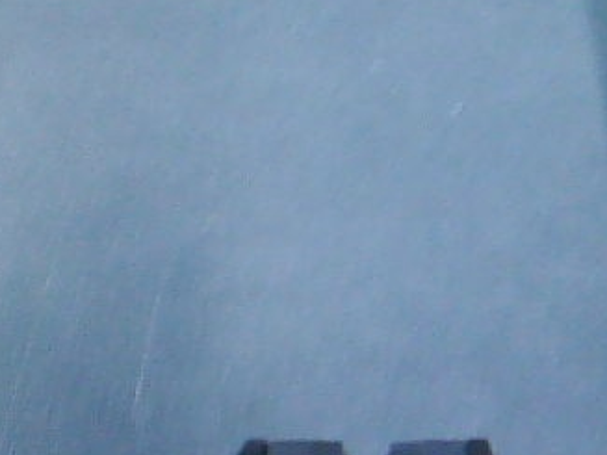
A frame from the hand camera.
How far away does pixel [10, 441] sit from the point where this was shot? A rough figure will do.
Approximately 38 cm
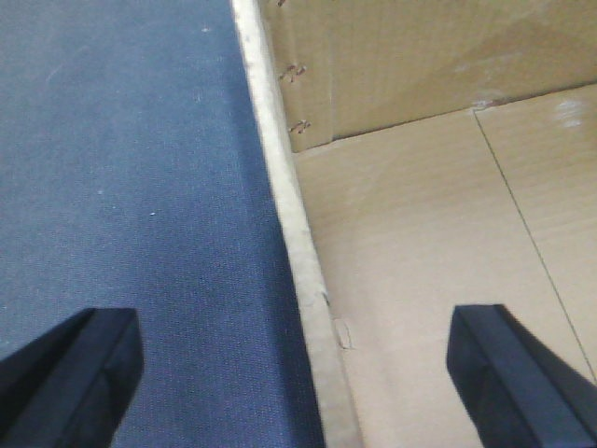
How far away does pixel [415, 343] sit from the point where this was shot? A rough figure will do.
Approximately 28 cm
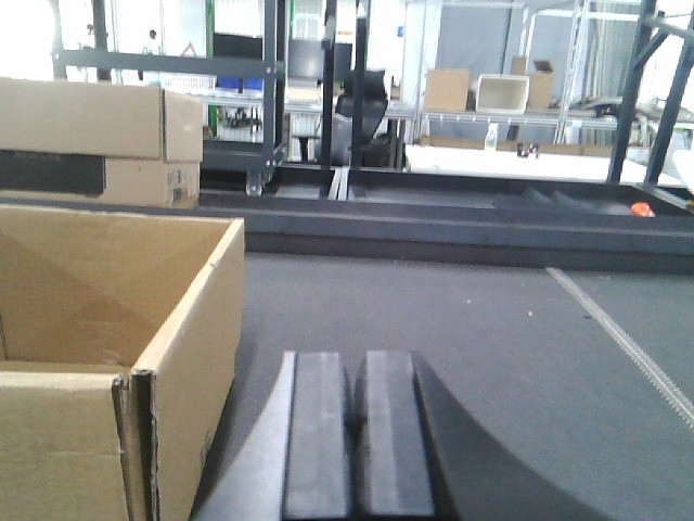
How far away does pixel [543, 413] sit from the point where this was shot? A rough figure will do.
Approximately 60 cm
